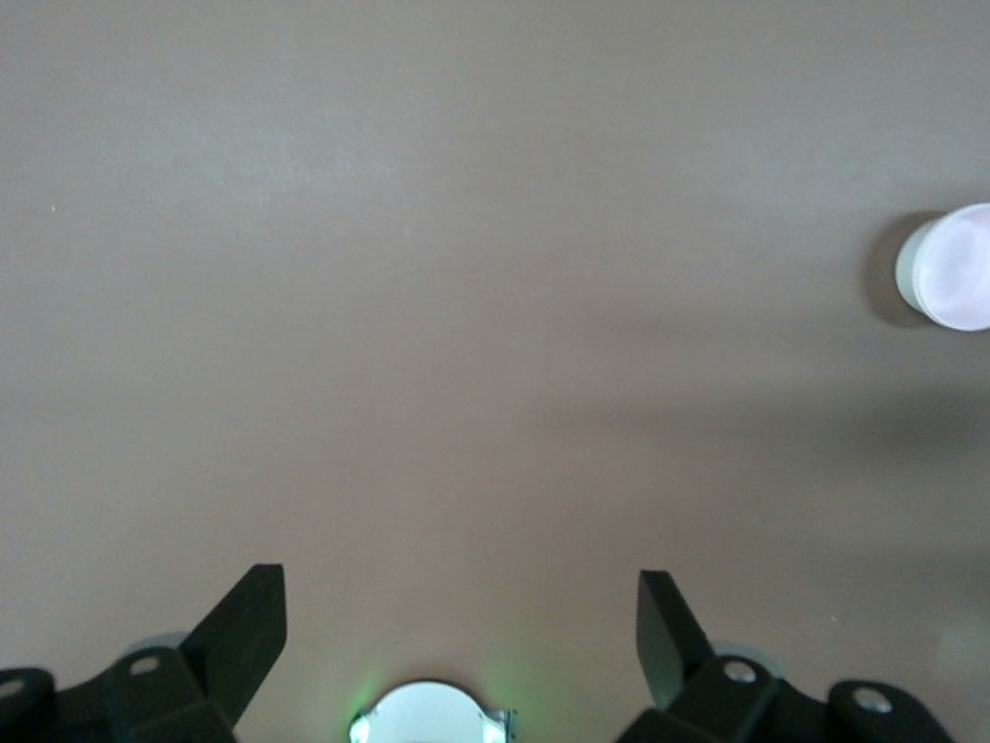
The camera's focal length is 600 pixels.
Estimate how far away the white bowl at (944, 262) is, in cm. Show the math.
True size ≈ 10.3 cm
Edges: (942, 217), (942, 324)
Size in pixels = 324 - 217 = 107 px
Depth = focal length · true size / size in pixels = 600 · 10.3 / 107 = 57.8 cm
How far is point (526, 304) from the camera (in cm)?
61.1
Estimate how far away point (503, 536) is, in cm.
66.7
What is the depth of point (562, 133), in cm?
57.6
